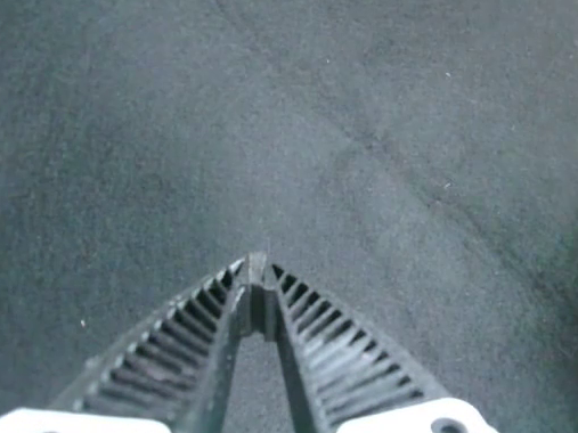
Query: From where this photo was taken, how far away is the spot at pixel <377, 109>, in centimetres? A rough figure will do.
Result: 21
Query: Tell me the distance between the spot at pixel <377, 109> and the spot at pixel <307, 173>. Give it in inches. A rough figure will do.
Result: 2
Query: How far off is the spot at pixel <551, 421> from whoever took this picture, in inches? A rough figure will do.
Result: 7
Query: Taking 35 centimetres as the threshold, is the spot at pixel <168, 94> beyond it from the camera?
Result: no
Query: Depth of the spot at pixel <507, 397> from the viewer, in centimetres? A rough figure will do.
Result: 18
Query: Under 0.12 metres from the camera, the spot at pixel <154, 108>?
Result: no
